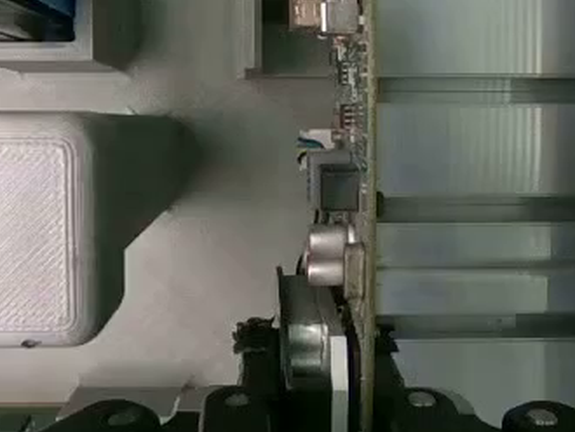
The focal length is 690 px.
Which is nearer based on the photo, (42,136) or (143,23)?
(42,136)

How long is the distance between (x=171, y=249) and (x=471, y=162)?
0.10m

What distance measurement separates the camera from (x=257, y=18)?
0.17 meters

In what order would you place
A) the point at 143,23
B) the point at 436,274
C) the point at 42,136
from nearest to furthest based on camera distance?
the point at 42,136 → the point at 143,23 → the point at 436,274

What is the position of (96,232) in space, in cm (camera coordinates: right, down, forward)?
(-2.3, 0.2, 8.4)

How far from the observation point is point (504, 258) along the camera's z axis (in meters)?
0.23

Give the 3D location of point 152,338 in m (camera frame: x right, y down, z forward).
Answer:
(-0.044, 0.040, 0.229)

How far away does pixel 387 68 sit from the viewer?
0.729 feet

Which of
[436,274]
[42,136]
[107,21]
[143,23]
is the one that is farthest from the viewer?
[436,274]

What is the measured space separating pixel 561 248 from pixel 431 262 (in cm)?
4.4

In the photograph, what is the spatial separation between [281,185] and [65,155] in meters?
0.14

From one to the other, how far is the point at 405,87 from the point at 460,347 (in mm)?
90

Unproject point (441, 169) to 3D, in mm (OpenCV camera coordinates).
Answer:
(51, -16, 228)

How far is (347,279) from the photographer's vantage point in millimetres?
137

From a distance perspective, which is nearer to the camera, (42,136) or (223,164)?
(42,136)

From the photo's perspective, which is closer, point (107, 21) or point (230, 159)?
point (107, 21)

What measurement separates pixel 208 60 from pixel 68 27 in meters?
0.05

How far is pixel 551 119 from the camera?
0.739 feet

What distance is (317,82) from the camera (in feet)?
0.71

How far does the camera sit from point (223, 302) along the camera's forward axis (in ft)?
0.75

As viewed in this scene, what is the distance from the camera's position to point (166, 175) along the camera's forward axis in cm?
19.4

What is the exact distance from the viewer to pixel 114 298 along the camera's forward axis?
0.300 feet

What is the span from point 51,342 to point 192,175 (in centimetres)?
14.0
